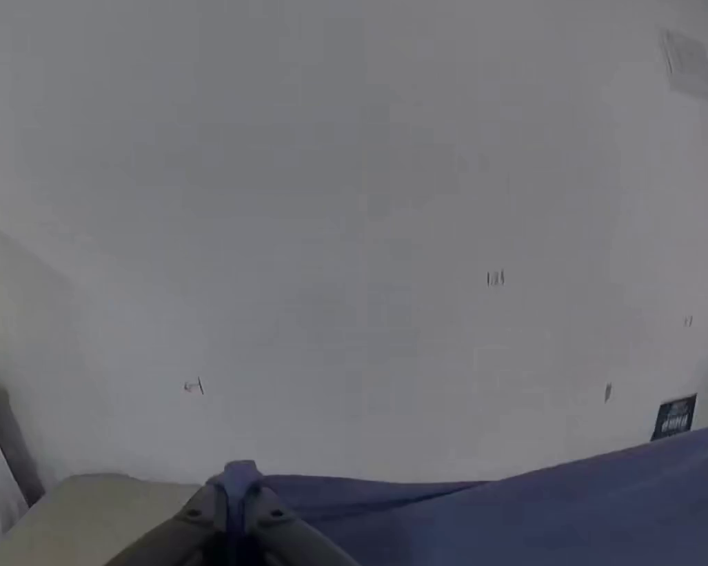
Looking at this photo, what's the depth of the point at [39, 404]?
771 millimeters

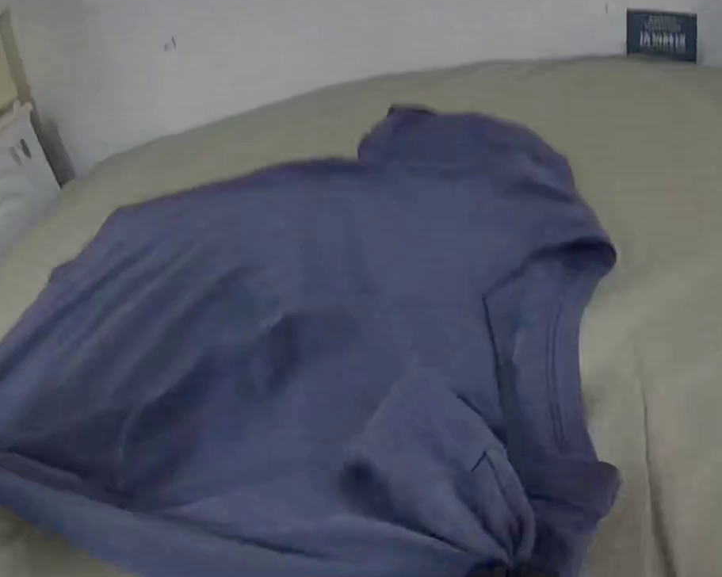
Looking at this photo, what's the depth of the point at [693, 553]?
112 millimeters

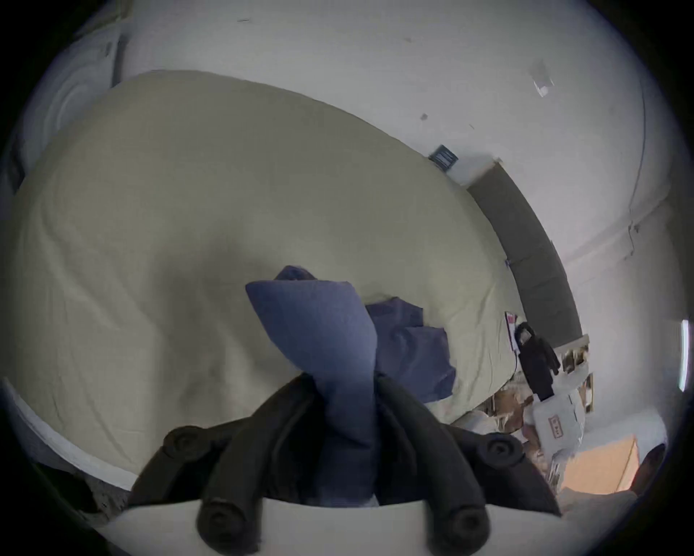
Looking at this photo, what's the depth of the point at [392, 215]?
483 millimeters

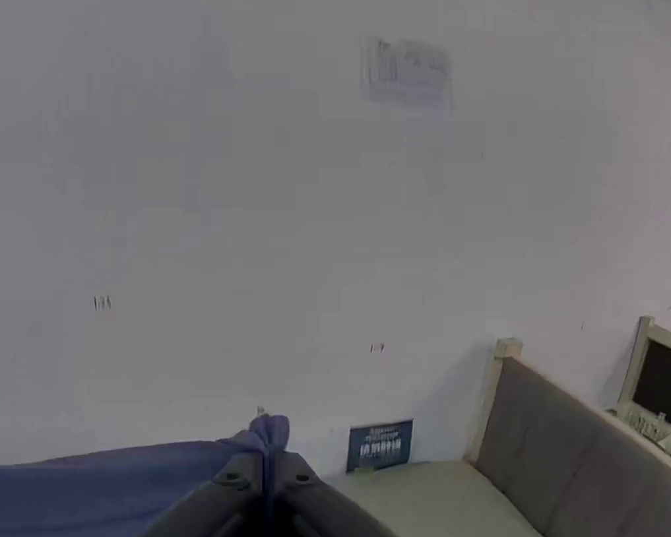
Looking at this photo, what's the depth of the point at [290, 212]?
743 millimeters

